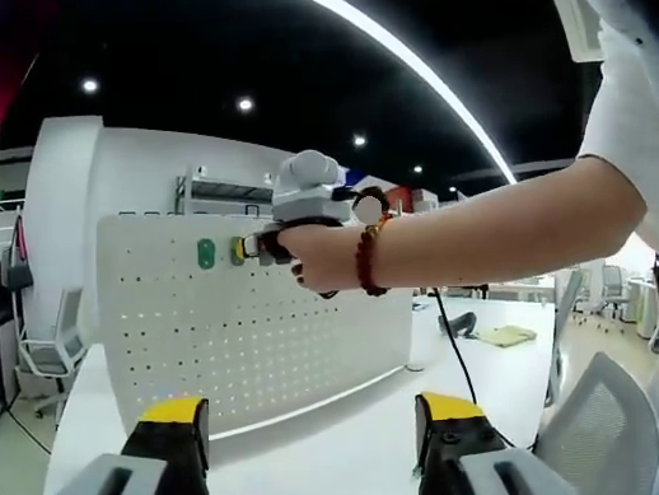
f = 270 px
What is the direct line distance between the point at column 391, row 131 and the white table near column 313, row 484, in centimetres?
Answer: approx. 415.9cm
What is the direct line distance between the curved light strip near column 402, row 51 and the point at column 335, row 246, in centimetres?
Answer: approx. 206.4cm
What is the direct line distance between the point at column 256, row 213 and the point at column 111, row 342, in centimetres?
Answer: approx. 293.3cm
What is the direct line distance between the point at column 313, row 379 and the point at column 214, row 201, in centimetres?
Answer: approx. 267.6cm
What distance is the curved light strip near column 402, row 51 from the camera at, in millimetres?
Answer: approx. 1561mm
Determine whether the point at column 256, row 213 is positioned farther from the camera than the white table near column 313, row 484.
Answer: yes
